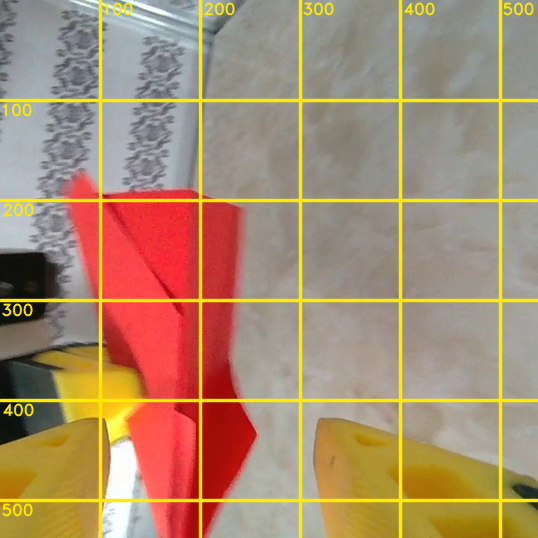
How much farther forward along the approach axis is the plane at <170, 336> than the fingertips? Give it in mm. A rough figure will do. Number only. 95
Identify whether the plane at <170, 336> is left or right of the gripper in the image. left
